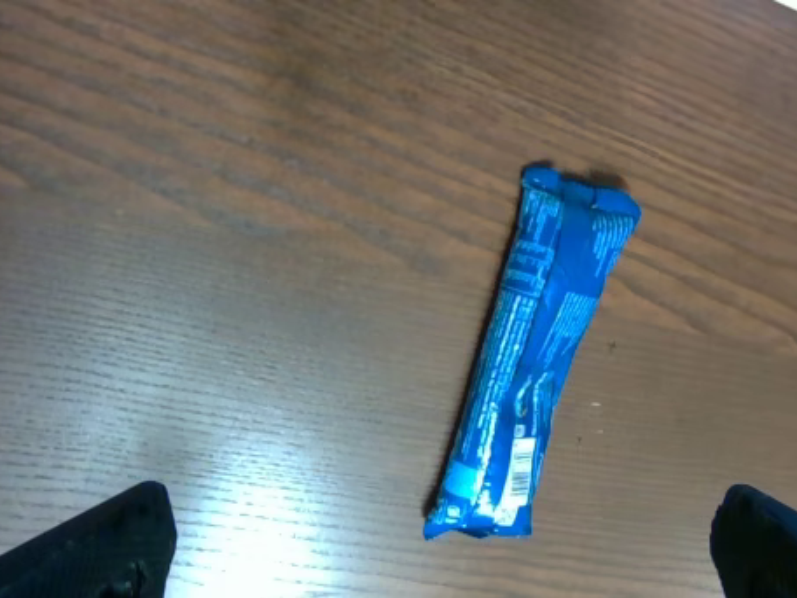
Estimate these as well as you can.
Input: Measured only along the gripper's pointing direction, how far away from the fingertips is the long blue foil bar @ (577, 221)? A rough figure will do. Say it as you would aloud.
Output: nineteen centimetres
Input: Determine if the long blue foil bar is positioned left of the end effector. Return a boolean.
Output: false
